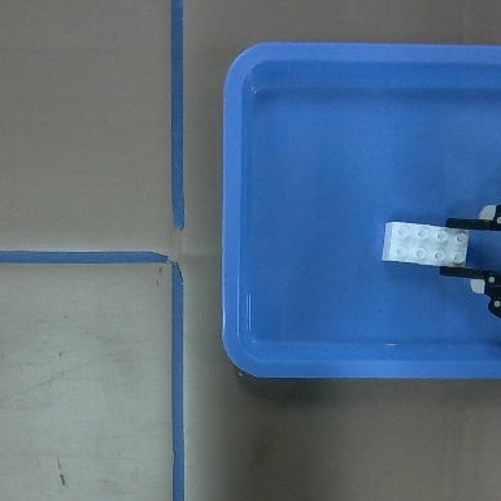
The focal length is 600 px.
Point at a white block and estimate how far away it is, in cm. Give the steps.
Pixel: (428, 245)
Edges: (385, 240), (466, 249)
Apparent size = √((466 - 385)² + (249 - 240)²) = 81 px
True size ≈ 6.7 cm
Distance = focal length · true size / apparent size = 600 · 6.7 / 81 = 49.6 cm
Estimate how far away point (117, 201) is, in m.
0.51
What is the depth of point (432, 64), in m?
0.47
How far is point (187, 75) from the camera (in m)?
0.50
